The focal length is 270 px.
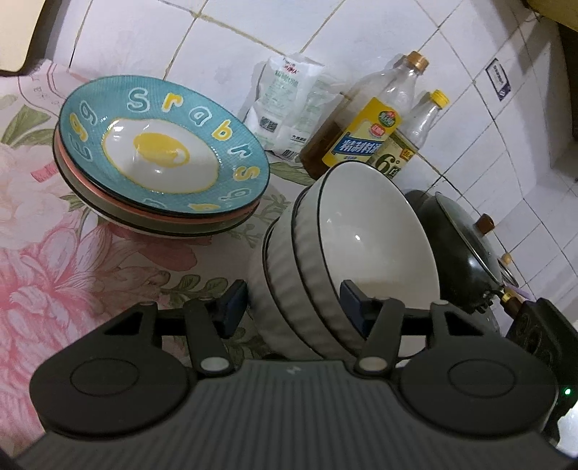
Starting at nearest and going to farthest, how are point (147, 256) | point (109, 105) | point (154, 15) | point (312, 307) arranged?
1. point (312, 307)
2. point (147, 256)
3. point (109, 105)
4. point (154, 15)

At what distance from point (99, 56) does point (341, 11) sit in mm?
336

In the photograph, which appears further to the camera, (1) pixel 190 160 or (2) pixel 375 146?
(2) pixel 375 146

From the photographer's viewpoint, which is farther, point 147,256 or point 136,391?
point 147,256

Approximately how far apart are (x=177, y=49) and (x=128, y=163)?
0.671 feet

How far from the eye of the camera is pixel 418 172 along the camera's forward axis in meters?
0.56

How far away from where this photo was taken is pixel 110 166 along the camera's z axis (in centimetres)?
16.7

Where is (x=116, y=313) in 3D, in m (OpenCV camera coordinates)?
(-0.106, 0.054, 0.131)

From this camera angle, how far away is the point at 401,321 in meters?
0.08

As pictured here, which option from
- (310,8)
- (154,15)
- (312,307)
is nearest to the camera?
(312,307)

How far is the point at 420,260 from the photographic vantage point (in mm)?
181

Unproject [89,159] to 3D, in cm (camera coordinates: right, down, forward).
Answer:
(-14.6, -4.6, 15.0)

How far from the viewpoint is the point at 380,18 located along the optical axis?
29.3 centimetres

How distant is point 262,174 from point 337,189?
89mm

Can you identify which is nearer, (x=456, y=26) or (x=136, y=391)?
(x=136, y=391)

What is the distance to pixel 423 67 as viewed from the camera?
1.050 ft

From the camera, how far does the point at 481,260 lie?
1.250ft

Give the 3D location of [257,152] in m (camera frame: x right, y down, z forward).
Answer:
(-0.035, -0.074, 0.268)

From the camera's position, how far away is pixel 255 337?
0.18m

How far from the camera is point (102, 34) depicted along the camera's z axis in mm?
217

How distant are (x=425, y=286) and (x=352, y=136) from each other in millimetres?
270

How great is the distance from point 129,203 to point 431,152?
57.5cm

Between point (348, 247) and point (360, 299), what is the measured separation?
9.2 cm
